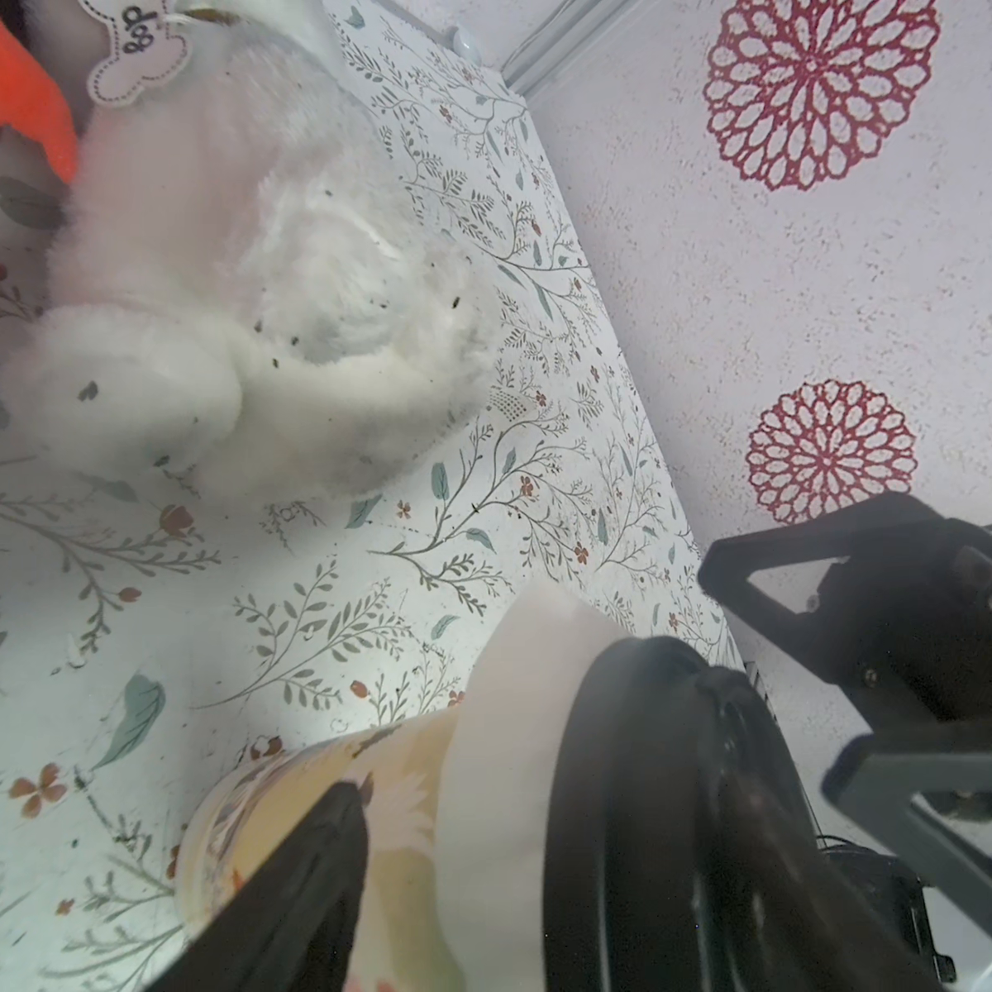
What is the forward (approach-axis) distance from the jaw tips to the white plush dog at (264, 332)? 8.0 centimetres
How far is the paper tag from the fingertips, broken down into sideways, up-down and forward-back? 12.5 centimetres to the left; 12.3 centimetres up; 14.8 centimetres forward
Test item: indicate whether the white plush dog is located left or right of the gripper. left
how far up or down should you move the gripper, in its own frame, to line up on the white plush dog? 5.8 centimetres up
